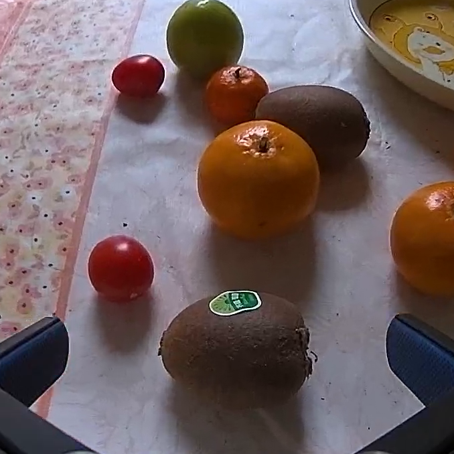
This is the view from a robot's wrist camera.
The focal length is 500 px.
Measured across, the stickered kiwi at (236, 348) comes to 6 cm.
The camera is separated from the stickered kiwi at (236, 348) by 19 cm.
